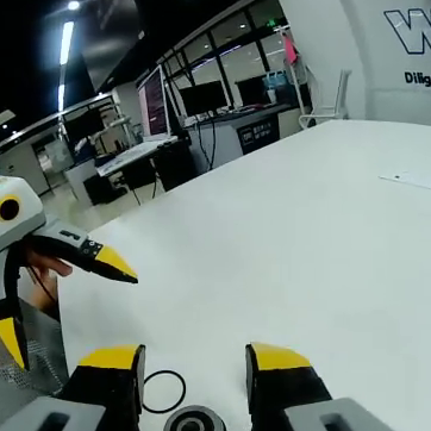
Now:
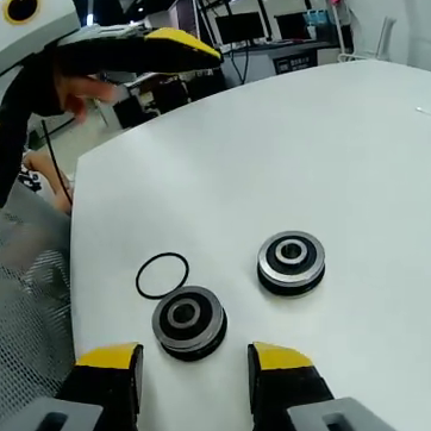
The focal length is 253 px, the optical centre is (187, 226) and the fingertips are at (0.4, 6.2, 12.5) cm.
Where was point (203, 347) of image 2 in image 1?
out of view
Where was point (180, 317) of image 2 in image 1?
out of view
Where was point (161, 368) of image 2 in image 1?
out of view
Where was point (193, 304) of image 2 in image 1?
[198, 422]
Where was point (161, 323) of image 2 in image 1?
out of view
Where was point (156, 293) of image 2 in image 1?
[160, 408]
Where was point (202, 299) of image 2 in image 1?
[205, 417]
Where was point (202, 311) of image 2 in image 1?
[206, 427]
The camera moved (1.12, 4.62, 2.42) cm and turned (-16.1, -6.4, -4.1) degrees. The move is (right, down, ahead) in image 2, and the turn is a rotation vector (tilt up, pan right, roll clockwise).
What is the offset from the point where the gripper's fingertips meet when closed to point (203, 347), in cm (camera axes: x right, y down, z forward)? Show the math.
In image 1: out of view, so can't triangulate
Depth ≈ 12.3 cm
Right of the camera ≈ 0.8 cm
Down from the camera ≈ 6.4 cm
Offset = (right, down, depth) - fingertips = (0.8, 6.4, 12.3) - (0.4, 6.2, 12.5) = (0.4, 0.2, -0.2) cm
If I closed now, would that point be between the fingertips? yes
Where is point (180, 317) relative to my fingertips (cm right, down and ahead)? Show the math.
In image 1: out of view, so can't triangulate
Depth ≈ 13.5 cm
Right of the camera ≈ -0.4 cm
Down from the camera ≈ 5.1 cm
Offset = (right, down, depth) - fingertips = (-0.4, 5.1, 13.5) - (0.4, 6.2, 12.5) = (-0.8, -1.1, 1.0) cm
If I closed now, would that point be between the fingertips? maybe
